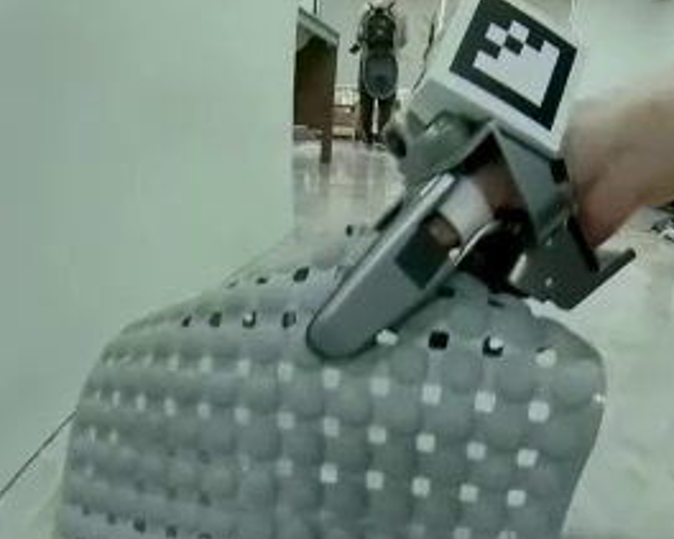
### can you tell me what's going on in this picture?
a hand-held gripper with a black and white square marker on it is pinching a bumpy grey mat full of small holes, with someone standing in the background of a pale room.

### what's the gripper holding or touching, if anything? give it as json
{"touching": "bumpy grey mat with small holes"}

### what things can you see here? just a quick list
bumpy grey mat, gripper, square marker, hand, person, brown furniture, pale wall, shiny floor

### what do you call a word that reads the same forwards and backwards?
a palindrome

### What's the z-distance of the mat @ (356, 471) from the camera (cm)?
17.6 cm

### depth check: the spot at pixel (80, 312) beyond the spot at pixel (647, 476)?
Yes

